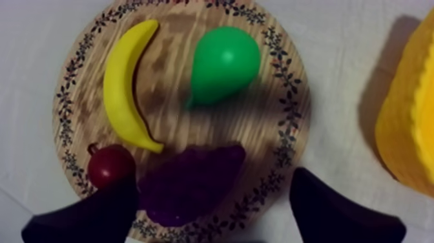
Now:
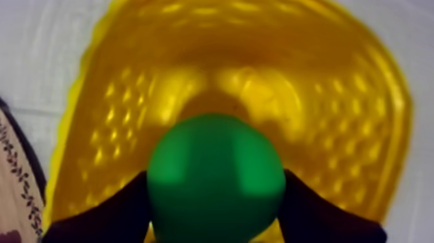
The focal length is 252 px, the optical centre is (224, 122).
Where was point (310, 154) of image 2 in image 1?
out of view
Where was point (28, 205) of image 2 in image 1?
[285, 110]
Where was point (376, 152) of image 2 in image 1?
out of view
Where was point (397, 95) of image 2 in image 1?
out of view
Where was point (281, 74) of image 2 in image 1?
out of view
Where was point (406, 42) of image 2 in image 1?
out of view
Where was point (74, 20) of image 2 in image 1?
out of view
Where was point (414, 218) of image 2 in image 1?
out of view
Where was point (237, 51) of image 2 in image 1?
out of view
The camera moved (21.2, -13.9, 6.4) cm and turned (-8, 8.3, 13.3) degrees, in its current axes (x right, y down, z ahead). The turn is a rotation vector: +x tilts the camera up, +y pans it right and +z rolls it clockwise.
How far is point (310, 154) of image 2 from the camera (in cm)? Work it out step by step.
Match in image 1: out of view, so can't triangulate
Depth by eye ~ 20.4 cm
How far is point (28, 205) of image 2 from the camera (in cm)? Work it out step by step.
Match in image 1: (285, 110)
Lens distortion: too large to triangulate
Depth by eye ~ 18.4 cm
